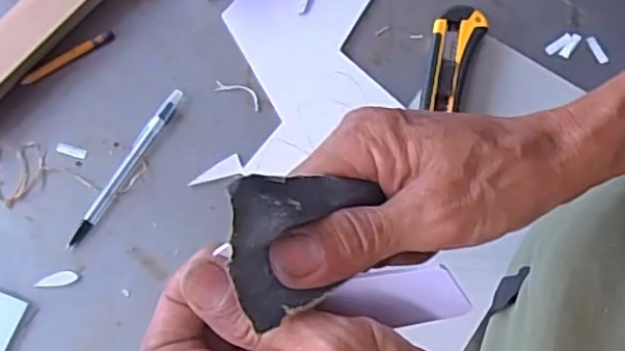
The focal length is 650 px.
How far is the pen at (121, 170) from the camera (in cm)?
51.9
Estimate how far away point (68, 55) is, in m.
0.55
